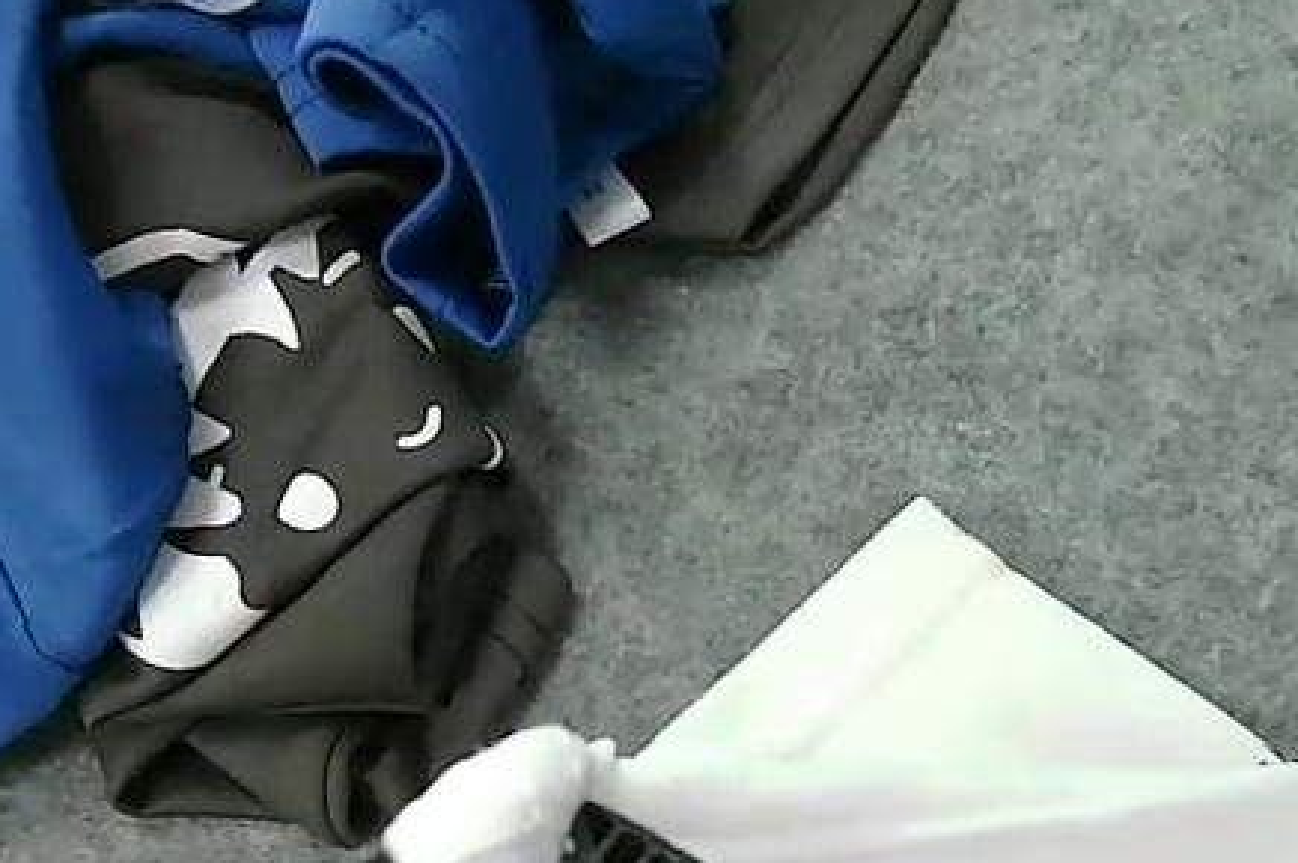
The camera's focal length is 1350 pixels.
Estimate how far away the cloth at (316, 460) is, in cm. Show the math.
Actual span ≈ 12.2 cm
Opposite edges: (302, 153), (334, 840)
Apparent span = √((334 − 302)² + (840 − 153)²) = 688 px
Depth = focal length × actual span ÷ apparent span = 1350 × 12.2 ÷ 688 = 23.9 cm
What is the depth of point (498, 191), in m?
0.212
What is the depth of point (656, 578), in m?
0.254
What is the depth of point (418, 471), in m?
0.231
